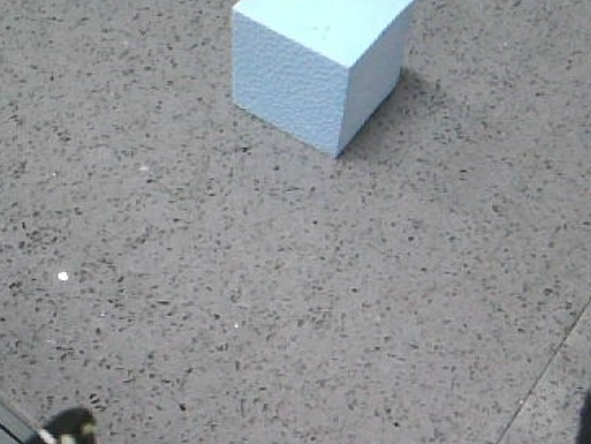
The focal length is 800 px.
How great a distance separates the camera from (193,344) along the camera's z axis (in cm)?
31.5

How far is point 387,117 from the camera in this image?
15.40 inches

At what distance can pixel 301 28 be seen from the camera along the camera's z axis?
0.338 m

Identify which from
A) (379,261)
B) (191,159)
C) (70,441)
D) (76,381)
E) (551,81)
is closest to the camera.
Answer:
(70,441)

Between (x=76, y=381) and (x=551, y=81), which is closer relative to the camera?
(x=76, y=381)

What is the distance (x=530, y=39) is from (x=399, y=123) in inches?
3.93

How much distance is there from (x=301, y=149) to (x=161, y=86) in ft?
0.252

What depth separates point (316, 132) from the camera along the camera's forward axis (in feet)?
1.201

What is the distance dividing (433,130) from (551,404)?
0.473 ft

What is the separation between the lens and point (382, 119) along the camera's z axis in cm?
39.0

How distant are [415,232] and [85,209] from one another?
14.4 centimetres

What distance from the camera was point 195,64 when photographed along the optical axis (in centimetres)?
40.3

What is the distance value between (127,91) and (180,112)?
2.9 cm

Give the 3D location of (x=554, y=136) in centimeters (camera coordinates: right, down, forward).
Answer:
(12.8, -4.2, 39.1)

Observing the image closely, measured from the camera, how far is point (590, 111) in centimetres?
40.3

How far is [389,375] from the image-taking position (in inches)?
12.34

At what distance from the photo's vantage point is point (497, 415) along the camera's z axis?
0.307 m

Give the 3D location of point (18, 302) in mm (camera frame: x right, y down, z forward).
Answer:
(-110, 32, 321)

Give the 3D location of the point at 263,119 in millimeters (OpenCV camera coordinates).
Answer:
(-15, -49, 384)

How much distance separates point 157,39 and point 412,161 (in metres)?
0.144

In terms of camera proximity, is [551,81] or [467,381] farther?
[551,81]

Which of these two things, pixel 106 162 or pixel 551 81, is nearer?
pixel 106 162

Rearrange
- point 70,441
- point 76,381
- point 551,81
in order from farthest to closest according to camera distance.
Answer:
point 551,81
point 76,381
point 70,441
